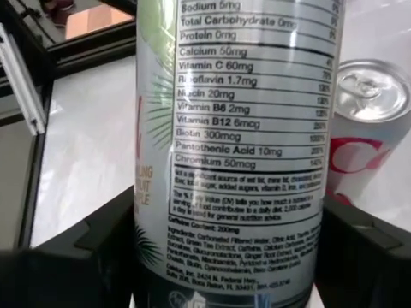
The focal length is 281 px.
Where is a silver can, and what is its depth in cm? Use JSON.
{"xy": [236, 128], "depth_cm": 6.3}
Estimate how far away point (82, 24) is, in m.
0.51
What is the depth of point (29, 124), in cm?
39.9
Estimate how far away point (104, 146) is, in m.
0.36
